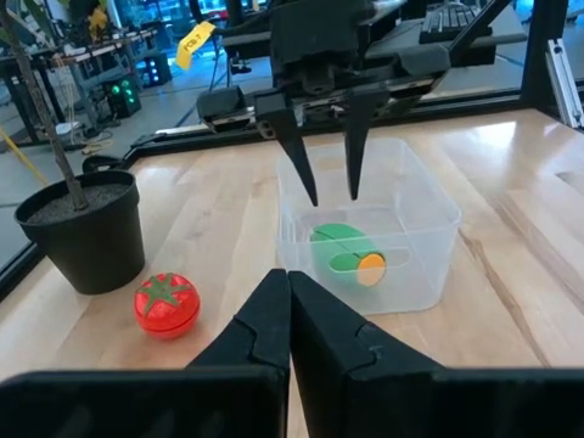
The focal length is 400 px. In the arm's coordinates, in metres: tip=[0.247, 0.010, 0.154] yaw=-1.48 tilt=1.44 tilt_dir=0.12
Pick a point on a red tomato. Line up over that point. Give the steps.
Red tomato: pixel (164, 302)
Where the gripper would land: below the image
Offset right in the image ≈ -0.106 m
Offset up in the image ≈ 0.164 m
Image right, in the arm's axes = (cos(yaw), sin(yaw)) = (cos(-1.48), sin(-1.48)) = (0.091, -0.996)
Image up, in the arm's axes = (-sin(yaw), cos(yaw)) = (0.996, 0.091)
Move = offset right × image right + offset up × image up = -0.106 × (0.091, -0.996) + 0.164 × (0.996, 0.091) = (0.154, 0.120) m
Target = tip + move = (0.247, 0.010) + (0.154, 0.120) = (0.401, 0.130) m
Distance to move = √(0.154² + 0.120²) = 0.195 m
Already lined up (within 0.02 m)? 0.195 ≥ 0.02, so no
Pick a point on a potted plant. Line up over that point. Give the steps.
Potted plant: pixel (86, 231)
Where the gripper would land: below the image
Offset right in the image ≈ -0.182 m
Offset up in the image ≈ 0.226 m
Image right, in the arm's axes = (cos(yaw), sin(yaw)) = (cos(-1.48), sin(-1.48)) = (0.091, -0.996)
Image up, in the arm's axes = (-sin(yaw), cos(yaw)) = (0.996, 0.091)
Move = offset right × image right + offset up × image up = -0.182 × (0.091, -0.996) + 0.226 × (0.996, 0.091) = (0.209, 0.202) m
Target = tip + move = (0.247, 0.010) + (0.209, 0.202) = (0.456, 0.212) m
Distance to move = √(0.209² + 0.202²) = 0.291 m
Already lined up (within 0.02 m)? 0.291 ≥ 0.02, so no
